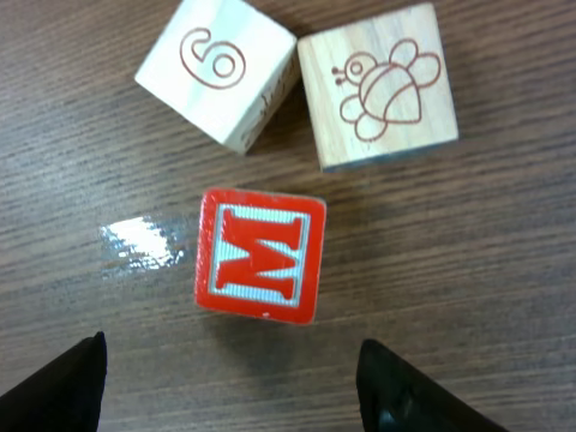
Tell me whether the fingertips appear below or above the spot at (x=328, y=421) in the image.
above
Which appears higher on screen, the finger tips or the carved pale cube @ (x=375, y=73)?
the carved pale cube @ (x=375, y=73)
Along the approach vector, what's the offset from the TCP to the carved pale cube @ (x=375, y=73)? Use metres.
0.020 m
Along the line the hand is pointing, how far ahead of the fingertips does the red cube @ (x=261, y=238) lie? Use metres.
0.011 m
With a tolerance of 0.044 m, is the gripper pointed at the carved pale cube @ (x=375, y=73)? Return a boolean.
false
